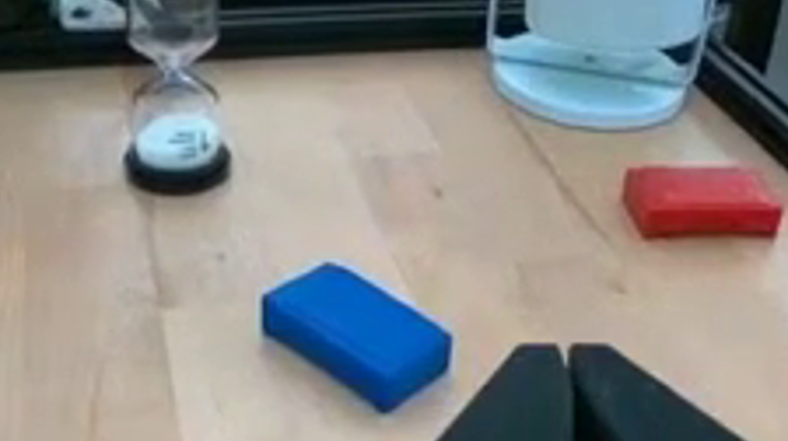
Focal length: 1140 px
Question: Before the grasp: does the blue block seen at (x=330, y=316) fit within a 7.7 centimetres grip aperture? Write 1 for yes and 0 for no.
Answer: 1

